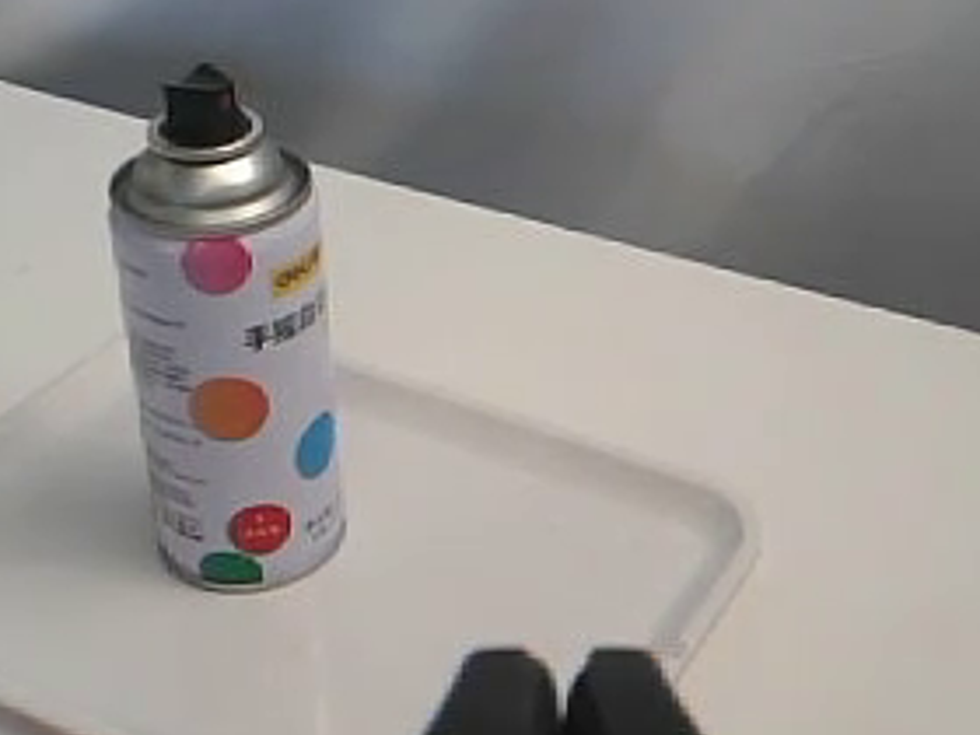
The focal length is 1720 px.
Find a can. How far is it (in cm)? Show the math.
Pixel: (215, 218)
Opposite edges: (130, 341), (328, 312)
Size in pixels = √((328 − 130)² + (341 − 312)²) = 200 px
Real size ≈ 5.6 cm
Depth = focal length × real size ÷ size in pixels = 1720 × 5.6 ÷ 200 = 48.2 cm
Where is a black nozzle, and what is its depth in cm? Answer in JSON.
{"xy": [208, 117], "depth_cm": 46.5}
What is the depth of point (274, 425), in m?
0.51
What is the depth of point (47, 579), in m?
0.55
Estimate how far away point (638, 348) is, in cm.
67.2
